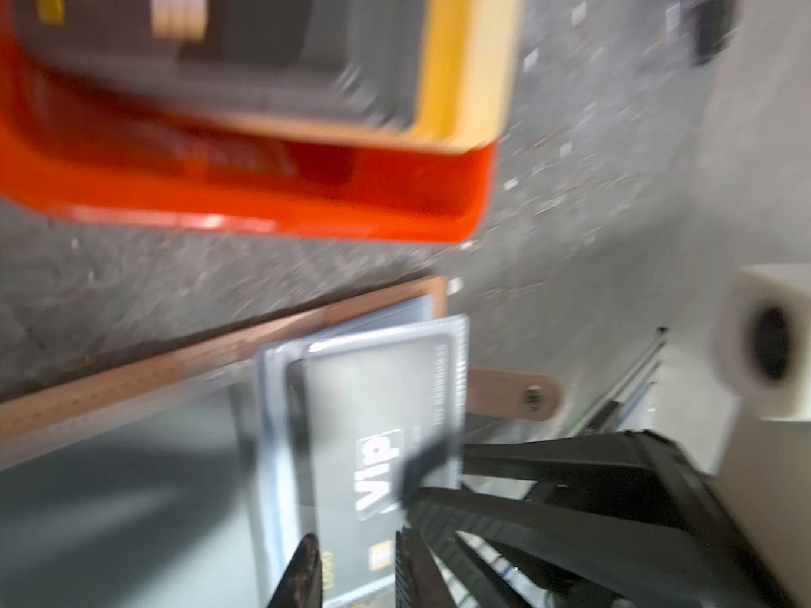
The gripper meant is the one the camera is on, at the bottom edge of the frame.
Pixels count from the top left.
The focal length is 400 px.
How would you describe where the VIP card near (371, 429) is, relative to the fingers, on all three gripper axes? Answer in mm.
right by 5 / up by 6 / forward by 39
